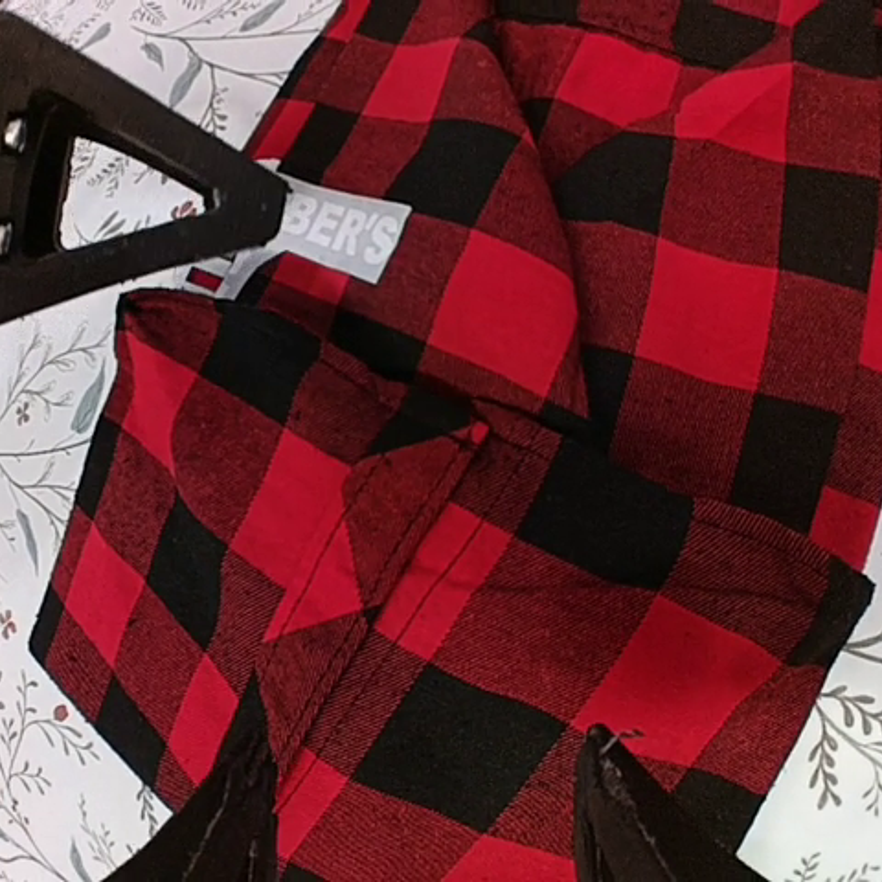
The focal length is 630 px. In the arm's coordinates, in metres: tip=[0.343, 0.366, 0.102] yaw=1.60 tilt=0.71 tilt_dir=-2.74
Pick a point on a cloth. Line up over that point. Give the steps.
Cloth: at (441, 587)
Spot straight below the gripper: (492, 692)
Offset right in the picture ≈ -0.012 m
Offset up in the picture ≈ 0.026 m
Picture right, in the arm's axes = (cos(yaw), sin(yaw)) = (cos(1.60), sin(1.60)) = (-0.029, 1.000)
Picture up, in the arm's axes = (-sin(yaw), cos(yaw)) = (-1.000, -0.029)
Move = offset right × picture right + offset up × picture up = -0.012 × (-0.029, 1.000) + 0.026 × (-1.000, -0.029) = (-0.026, -0.013) m
New position = tip + move = (0.343, 0.366) + (-0.026, -0.013) = (0.317, 0.353) m
Length of the move = √((-0.026)² + (-0.013)²) = 0.029 m
Lined up before moving (within 0.02 m)? 0.029 ≥ 0.02, so no
